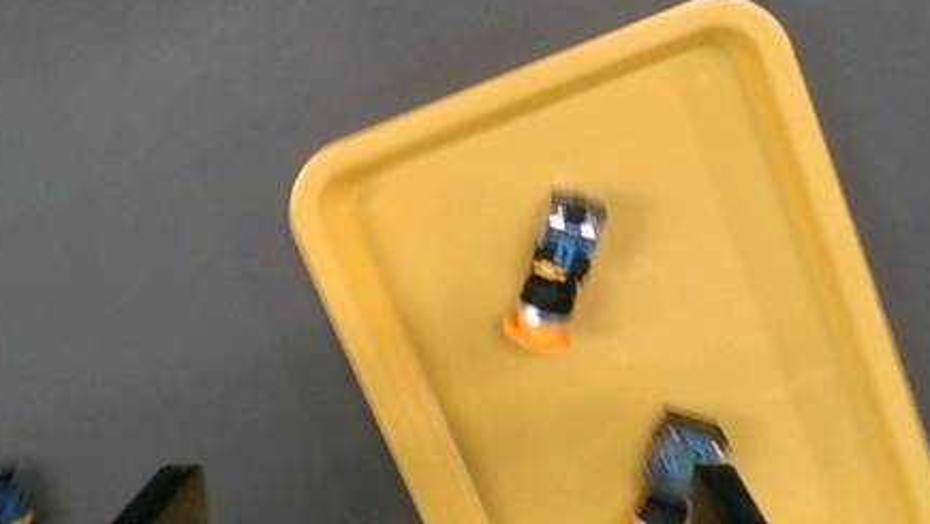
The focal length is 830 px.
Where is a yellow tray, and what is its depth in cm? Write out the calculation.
Position in the image: (730, 306)
Edges: (394, 454), (866, 270)
Size in the image = √((866 − 394)² + (454 − 270)²) = 507 px
True size ≈ 26.5 cm
Distance = focal length × true size / size in the image = 830 × 26.5 / 507 = 43.4 cm
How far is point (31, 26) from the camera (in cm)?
45.5
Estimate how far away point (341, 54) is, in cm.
44.3
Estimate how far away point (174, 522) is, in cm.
13.7
